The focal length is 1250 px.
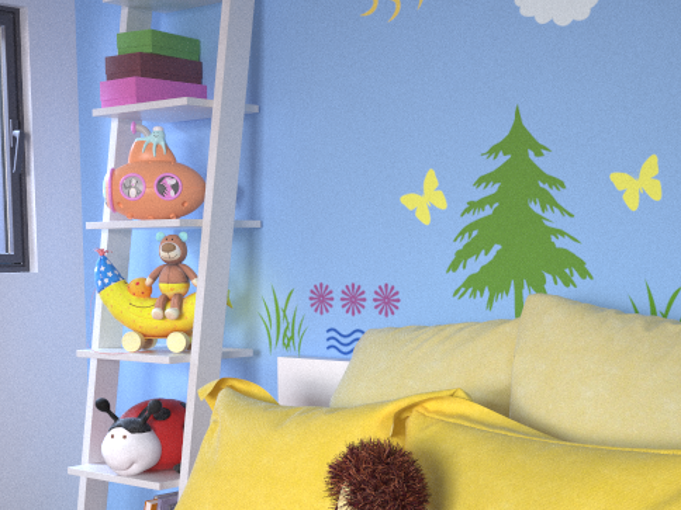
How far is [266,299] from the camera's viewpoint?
9.86 feet

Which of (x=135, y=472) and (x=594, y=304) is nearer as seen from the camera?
(x=594, y=304)

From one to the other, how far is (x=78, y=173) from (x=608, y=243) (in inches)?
64.5

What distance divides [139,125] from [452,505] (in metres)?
1.50

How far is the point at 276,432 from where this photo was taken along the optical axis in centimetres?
211

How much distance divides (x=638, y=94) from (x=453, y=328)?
0.55 m

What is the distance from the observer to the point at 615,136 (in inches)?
94.3

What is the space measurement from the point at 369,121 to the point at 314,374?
57 cm

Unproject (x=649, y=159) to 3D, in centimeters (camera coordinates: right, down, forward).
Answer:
(57, -17, 235)

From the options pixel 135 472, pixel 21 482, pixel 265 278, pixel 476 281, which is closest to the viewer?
pixel 476 281

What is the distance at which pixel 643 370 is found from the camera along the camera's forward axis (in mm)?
1995

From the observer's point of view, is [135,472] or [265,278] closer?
[135,472]

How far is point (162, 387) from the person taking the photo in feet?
10.7

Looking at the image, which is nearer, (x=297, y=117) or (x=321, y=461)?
(x=321, y=461)

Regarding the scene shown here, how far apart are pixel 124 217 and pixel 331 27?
27.8 inches

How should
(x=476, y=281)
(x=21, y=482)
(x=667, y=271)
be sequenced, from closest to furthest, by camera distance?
(x=667, y=271)
(x=476, y=281)
(x=21, y=482)

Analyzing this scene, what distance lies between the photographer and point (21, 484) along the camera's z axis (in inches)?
130

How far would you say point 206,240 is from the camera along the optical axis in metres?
2.84

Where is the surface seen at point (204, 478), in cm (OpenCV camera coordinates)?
(-24, 39, 218)

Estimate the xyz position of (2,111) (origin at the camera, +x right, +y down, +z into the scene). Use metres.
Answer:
(-0.89, -0.37, 3.36)

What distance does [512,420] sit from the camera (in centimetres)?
195

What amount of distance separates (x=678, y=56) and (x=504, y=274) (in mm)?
541

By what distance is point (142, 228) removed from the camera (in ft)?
9.77
